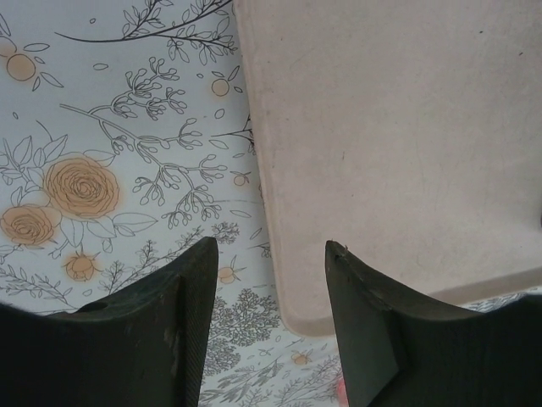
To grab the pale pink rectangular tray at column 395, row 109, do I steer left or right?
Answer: Going by the photo, right.
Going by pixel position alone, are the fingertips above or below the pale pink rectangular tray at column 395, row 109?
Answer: The fingertips appear below the pale pink rectangular tray at column 395, row 109 in the image.
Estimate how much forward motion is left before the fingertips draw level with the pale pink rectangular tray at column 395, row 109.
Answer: Estimated 88 mm.
